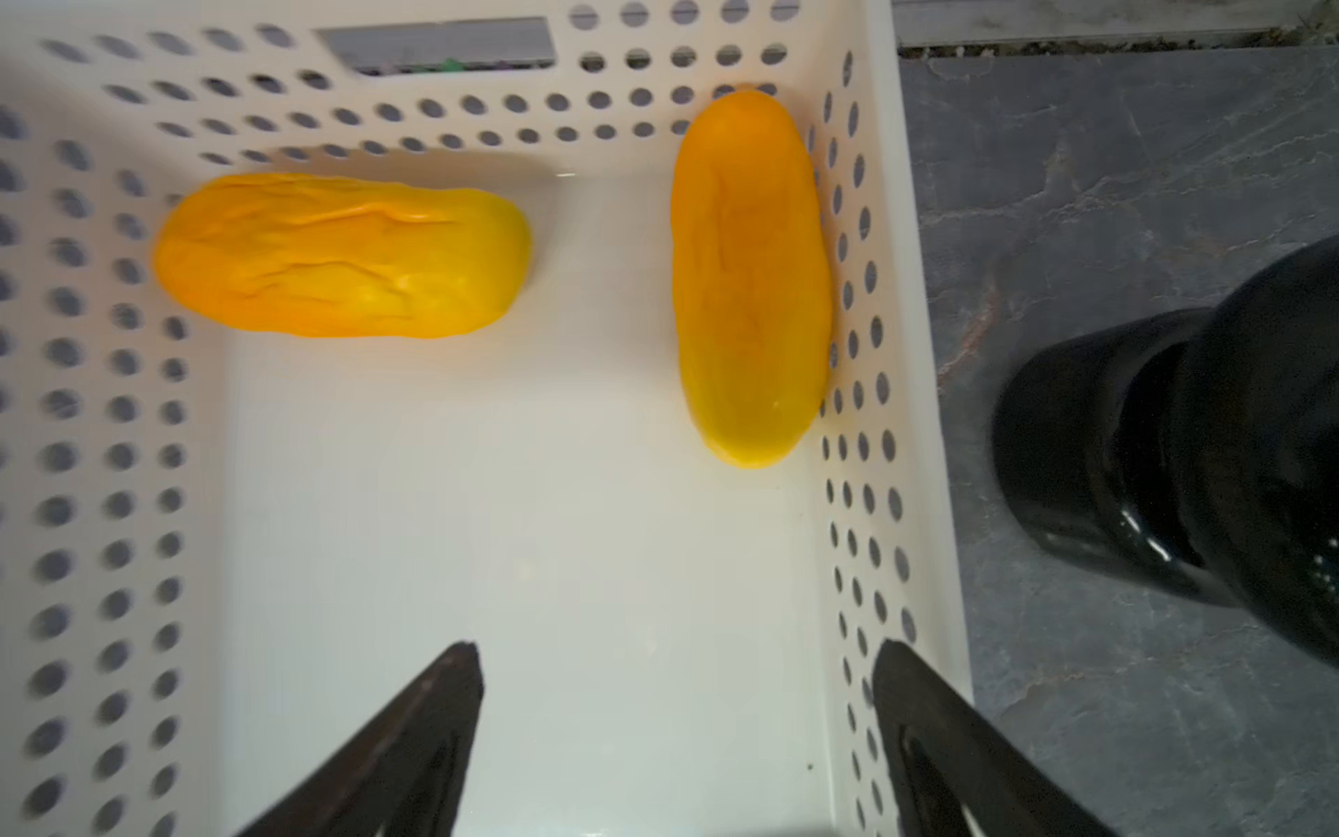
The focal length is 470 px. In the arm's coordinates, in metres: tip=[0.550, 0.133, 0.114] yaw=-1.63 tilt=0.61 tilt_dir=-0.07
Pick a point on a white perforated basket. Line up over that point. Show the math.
White perforated basket: pixel (281, 510)
Going straight down, the gripper lands at: (671, 582)
Error right in the picture ≈ -0.156 m
Error up in the picture ≈ 0.024 m
Picture right, in the arm's axes = (cos(yaw), sin(yaw)) = (cos(-1.63), sin(-1.63)) = (-0.059, -0.998)
Picture up, in the arm's axes = (-sin(yaw), cos(yaw)) = (0.998, -0.059)
Move = error right * picture right + error up * picture up = -0.156 * (-0.059, -0.998) + 0.024 * (0.998, -0.059) = (0.033, 0.154) m
Goal = tip + move = (0.550, 0.133) + (0.033, 0.154) = (0.583, 0.287) m
Distance to move = sqrt(0.033^2 + 0.154^2) = 0.157 m
Already lined up (within 0.02 m)? 0.157 >= 0.02, so no
